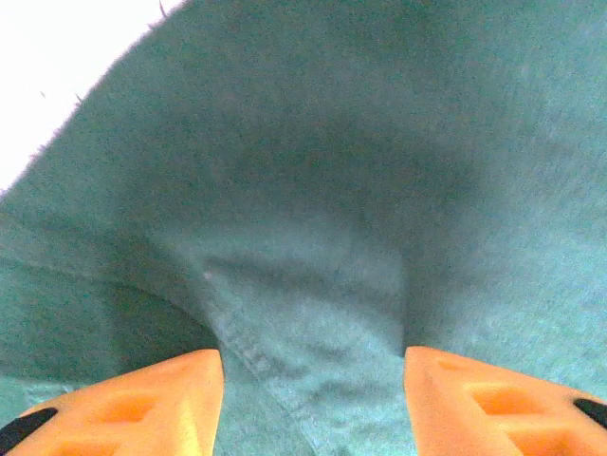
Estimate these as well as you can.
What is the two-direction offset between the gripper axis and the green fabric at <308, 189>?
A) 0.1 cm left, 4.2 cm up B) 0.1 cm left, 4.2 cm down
A
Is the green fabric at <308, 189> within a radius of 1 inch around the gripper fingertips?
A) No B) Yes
A
